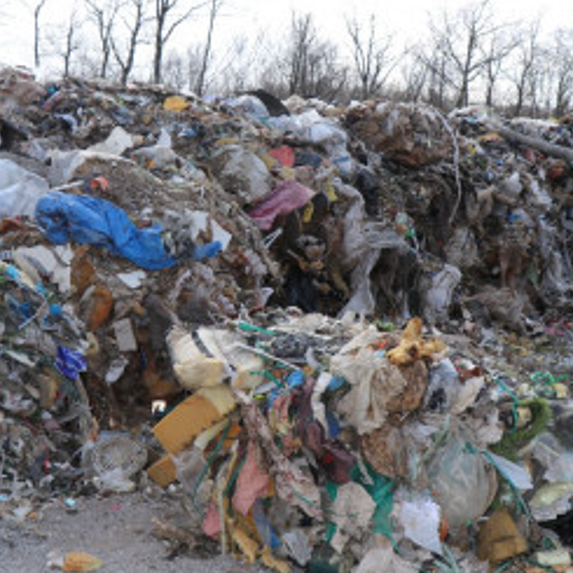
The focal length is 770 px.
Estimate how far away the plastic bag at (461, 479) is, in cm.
296.7
